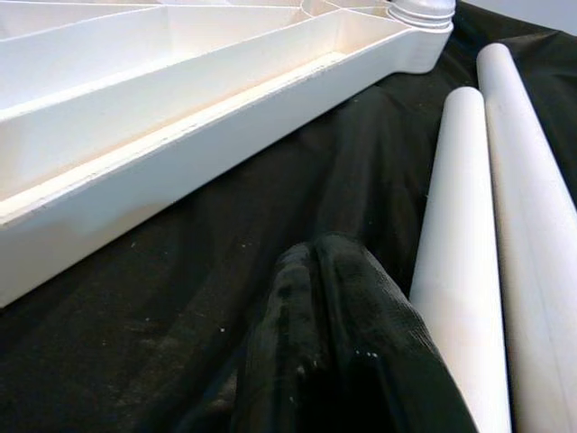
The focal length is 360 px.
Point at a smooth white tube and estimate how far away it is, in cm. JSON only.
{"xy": [455, 293], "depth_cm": 11.1}
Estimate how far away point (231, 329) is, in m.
0.11
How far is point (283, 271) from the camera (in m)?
0.08
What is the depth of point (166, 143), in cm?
11.6
